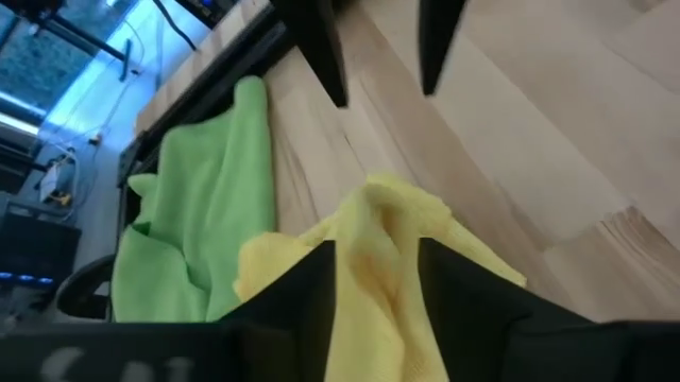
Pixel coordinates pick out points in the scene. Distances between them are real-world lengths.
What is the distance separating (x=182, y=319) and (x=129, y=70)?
13.317 ft

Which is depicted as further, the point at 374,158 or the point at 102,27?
the point at 102,27

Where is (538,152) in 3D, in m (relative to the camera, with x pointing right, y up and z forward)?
(0.103, 0.022, 0.180)

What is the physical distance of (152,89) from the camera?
2977 millimetres

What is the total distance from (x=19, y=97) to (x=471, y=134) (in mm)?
5195

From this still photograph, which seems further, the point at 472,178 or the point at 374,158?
the point at 374,158

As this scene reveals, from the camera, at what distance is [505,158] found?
0.622 feet

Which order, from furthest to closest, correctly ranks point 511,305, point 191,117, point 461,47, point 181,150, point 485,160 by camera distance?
point 191,117
point 181,150
point 461,47
point 485,160
point 511,305

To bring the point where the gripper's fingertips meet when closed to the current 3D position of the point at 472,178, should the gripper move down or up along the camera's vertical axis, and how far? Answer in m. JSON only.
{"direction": "up", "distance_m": 0.028}

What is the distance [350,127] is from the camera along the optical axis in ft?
0.881

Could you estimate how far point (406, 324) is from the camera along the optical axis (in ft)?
0.523

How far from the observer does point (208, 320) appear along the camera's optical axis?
26.5 centimetres

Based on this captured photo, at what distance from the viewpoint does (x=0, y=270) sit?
2339mm

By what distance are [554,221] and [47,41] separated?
192.51 inches

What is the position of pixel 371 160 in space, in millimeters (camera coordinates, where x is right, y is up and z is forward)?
(20, 24, 245)

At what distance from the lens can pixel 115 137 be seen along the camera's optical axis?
3.127 meters

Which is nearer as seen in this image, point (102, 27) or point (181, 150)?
point (181, 150)

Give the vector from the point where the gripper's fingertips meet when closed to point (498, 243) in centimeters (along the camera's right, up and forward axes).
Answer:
(7.0, -0.6, 6.7)

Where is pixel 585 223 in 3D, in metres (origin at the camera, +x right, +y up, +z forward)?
(0.112, -0.013, 0.157)

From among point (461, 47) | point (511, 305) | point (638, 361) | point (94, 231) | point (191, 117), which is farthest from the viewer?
point (94, 231)

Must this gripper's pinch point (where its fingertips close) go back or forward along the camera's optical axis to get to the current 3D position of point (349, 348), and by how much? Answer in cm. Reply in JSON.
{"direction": "forward", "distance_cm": 4.5}

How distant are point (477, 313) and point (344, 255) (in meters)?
0.085

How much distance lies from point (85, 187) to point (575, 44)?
12.710 ft

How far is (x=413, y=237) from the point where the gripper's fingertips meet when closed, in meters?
0.052

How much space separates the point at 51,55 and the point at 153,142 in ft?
14.819

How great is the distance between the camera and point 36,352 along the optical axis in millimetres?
36

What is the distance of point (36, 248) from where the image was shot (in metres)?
2.553
